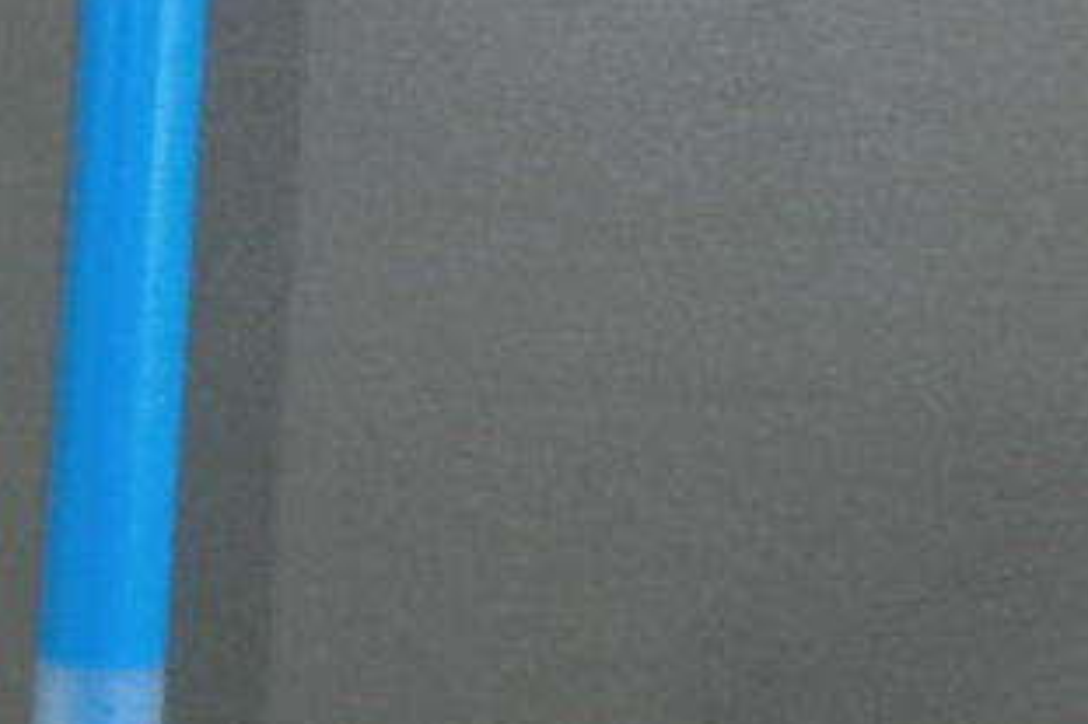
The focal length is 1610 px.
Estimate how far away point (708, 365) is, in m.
0.204
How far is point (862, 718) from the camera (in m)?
0.198
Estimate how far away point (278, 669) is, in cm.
20.0
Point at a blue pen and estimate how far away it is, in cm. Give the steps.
Position in the image: (145, 8)
Endpoints: (52, 420), (181, 429)
Span in the image = sqrt((181 - 52)^2 + (429 - 420)^2) = 129 px
True span ≈ 1.5 cm
Distance from the camera = focal length * true span / span in the image = 1610 * 1.5 / 129 = 18.7 cm
